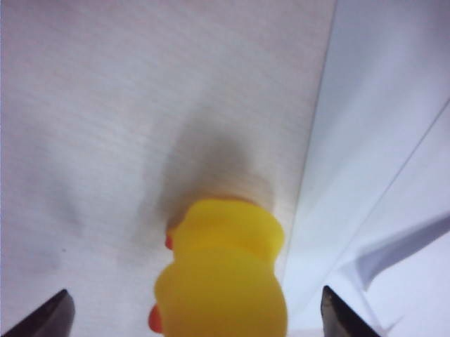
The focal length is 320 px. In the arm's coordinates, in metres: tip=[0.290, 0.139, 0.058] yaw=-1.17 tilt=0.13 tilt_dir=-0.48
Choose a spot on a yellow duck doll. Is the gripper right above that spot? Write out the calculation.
Yellow duck doll: at (219, 291)
Spot straight below the gripper: (199, 234)
Offset right in the picture: about 0.005 m
Offset up in the picture: about 0.013 m (measured in the arm's xy plane; from this camera angle, the point appears below the landing spot)
Picture right, in the arm's axes = (cos(yaw), sin(yaw)) = (cos(-1.17), sin(-1.17)) = (0.390, -0.921)
Picture up, in the arm's axes = (-sin(yaw), cos(yaw)) = (0.921, 0.390)
Move = offset right * picture right + offset up * picture up = 0.005 * (0.390, -0.921) + 0.013 * (0.921, 0.390) = (0.014, 0.000) m
Target = tip + move = (0.290, 0.139) + (0.014, 0.000) = (0.304, 0.139) m
Distance to move = sqrt(0.014^2 + 0.000^2) = 0.014 m
Lined up (within 0.02 m)? 0.014 < 0.02, so yes
